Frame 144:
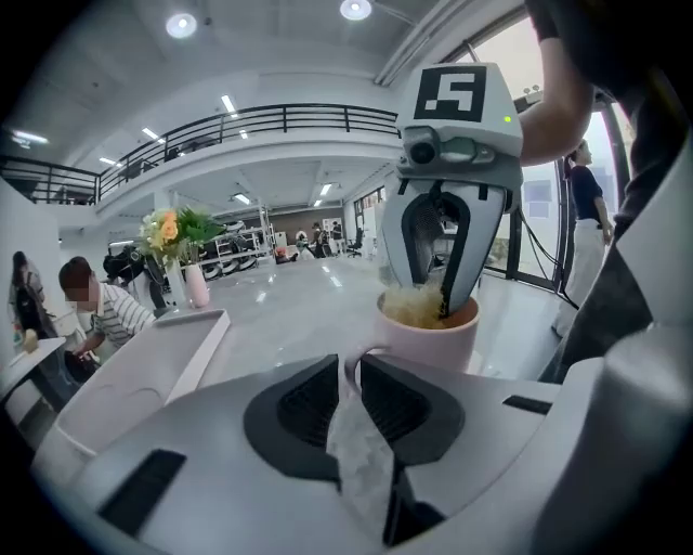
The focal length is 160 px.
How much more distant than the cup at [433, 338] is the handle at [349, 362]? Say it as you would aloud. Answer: one inch
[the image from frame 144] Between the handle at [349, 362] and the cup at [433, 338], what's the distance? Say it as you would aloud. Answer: two inches
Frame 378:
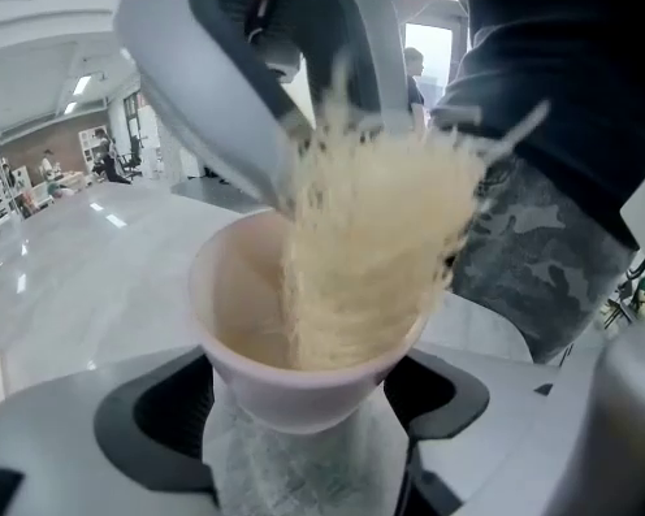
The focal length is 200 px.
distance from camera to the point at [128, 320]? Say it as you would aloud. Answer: five inches
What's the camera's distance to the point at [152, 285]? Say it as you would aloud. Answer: six inches
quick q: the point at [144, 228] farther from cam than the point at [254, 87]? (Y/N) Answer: Y
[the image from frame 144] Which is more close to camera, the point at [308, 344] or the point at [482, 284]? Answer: the point at [308, 344]
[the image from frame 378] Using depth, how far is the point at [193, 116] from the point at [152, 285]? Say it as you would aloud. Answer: seven inches
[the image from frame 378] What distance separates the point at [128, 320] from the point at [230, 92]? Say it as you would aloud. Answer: seven inches
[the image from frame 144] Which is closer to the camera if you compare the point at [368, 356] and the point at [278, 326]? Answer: the point at [368, 356]
